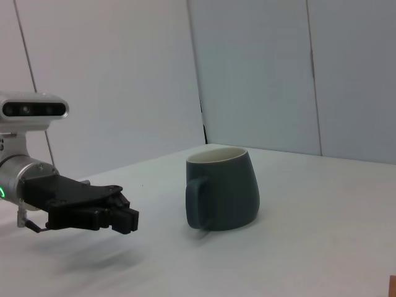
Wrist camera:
the cup seen at 222,188 depth estimate (centimetres): 45.4
the surface at 342,157-the surface at 241,273 closer to camera: surface at 241,273
nearest to cam (the surface at 201,50|the surface at 41,268): surface at 41,268
farther from camera (the surface at 209,170 vs the surface at 143,209): surface at 143,209
